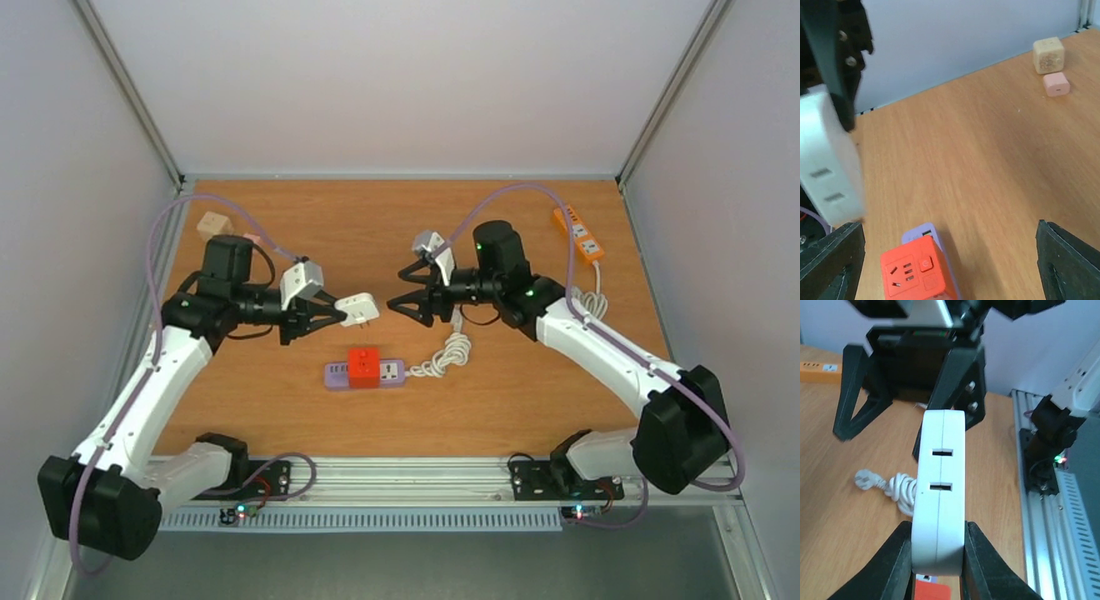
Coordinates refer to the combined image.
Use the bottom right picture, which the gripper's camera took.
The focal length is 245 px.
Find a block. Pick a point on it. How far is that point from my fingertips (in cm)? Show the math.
Where the fingertips would meet: pixel (937, 535), depth ≈ 9.5 cm
Block: pixel (938, 481), depth ≈ 8.1 cm
Forward = object depth − fingertip depth = 8.1 − 9.5 = -1.4 cm
Right of the fingertips ≈ 0.0 cm
Down from the fingertips ≈ -2.3 cm
Straight-line distance = √(forward² + right² + down²) = √((-1.4)² + 0.0² + (-2.3)²) = 2.7 cm
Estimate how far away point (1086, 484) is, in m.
0.527
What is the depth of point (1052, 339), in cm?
67.1
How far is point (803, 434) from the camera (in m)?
0.498
